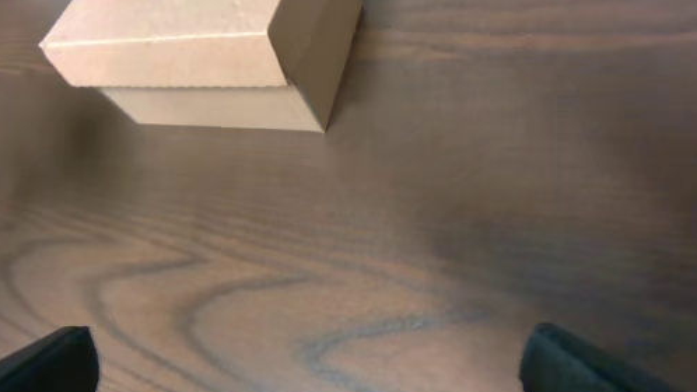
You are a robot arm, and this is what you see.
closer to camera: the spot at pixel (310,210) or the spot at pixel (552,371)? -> the spot at pixel (552,371)
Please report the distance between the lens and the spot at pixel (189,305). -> about 31 centimeters
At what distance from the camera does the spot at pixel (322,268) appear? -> about 30 centimeters
